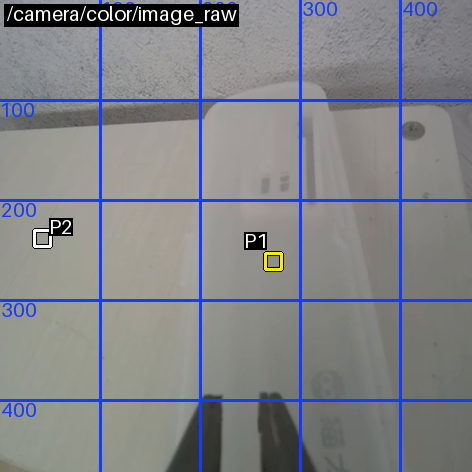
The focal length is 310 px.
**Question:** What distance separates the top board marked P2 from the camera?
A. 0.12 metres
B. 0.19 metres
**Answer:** B.

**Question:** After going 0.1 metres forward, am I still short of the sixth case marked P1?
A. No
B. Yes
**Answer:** A.

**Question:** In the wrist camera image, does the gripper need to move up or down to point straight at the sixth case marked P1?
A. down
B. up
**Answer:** B.

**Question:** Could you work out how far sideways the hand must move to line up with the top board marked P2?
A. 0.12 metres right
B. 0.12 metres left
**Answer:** B.

